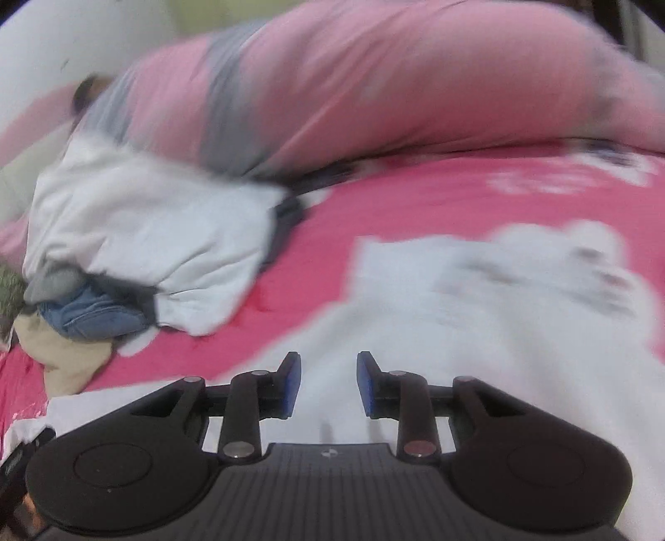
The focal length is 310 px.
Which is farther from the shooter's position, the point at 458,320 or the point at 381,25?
the point at 381,25

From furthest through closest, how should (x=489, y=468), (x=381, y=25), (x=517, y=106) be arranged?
1. (x=517, y=106)
2. (x=381, y=25)
3. (x=489, y=468)

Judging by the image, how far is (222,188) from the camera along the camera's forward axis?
0.460 metres

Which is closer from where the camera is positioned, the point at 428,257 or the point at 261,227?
the point at 428,257

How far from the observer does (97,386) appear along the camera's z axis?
0.317 m

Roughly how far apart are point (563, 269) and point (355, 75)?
34.4cm

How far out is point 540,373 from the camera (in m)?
0.203

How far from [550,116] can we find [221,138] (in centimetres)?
52.0

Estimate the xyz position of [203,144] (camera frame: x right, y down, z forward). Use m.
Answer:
(-0.195, -0.216, 0.414)

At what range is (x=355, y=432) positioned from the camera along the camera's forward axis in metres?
0.218

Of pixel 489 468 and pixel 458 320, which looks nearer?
pixel 489 468

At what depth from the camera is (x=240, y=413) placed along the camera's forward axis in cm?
7.2

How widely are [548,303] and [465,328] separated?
0.291 feet

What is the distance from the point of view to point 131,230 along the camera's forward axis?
361mm

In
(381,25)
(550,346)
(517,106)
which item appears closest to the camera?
(550,346)

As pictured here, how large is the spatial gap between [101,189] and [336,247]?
0.348 metres

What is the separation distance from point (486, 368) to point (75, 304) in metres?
0.483

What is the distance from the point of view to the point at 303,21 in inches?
12.53

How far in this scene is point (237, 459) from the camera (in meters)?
0.055

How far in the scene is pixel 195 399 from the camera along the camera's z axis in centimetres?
7.6

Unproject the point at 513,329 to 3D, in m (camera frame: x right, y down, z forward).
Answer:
(0.159, 0.038, 0.236)

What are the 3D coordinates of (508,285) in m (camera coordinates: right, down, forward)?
(0.169, 0.000, 0.263)

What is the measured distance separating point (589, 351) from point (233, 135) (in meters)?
0.510
